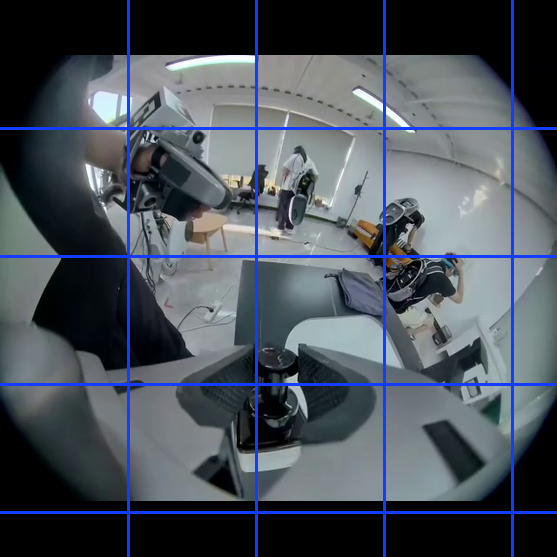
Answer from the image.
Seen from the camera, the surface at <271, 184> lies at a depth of 278.6 centimeters.
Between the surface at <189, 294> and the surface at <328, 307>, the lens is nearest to the surface at <328, 307>.
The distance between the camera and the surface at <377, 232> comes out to 244.9 centimeters.
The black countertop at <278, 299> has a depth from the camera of 29.1 centimeters.
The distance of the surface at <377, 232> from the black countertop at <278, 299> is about 329.0 centimeters.
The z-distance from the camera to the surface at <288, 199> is 199.8 centimeters.
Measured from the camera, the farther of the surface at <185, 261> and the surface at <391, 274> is the surface at <185, 261>.
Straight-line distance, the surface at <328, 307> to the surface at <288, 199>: 221.3 centimeters.
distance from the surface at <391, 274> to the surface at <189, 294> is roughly 192.9 centimeters
